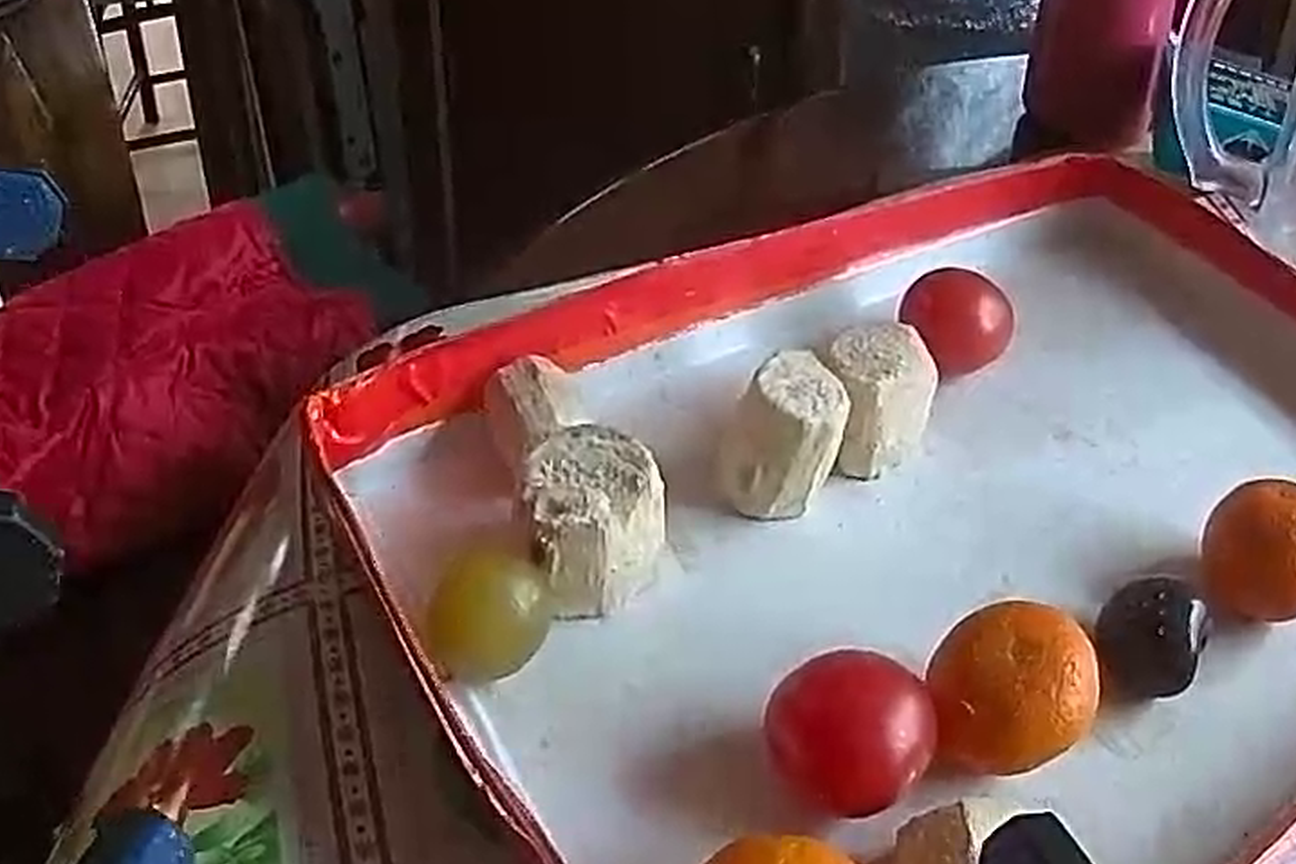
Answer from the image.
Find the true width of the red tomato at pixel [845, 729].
3.1 centimeters.

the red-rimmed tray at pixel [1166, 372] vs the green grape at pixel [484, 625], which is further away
The red-rimmed tray.

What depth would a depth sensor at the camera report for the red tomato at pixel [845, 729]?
19.6 centimeters.

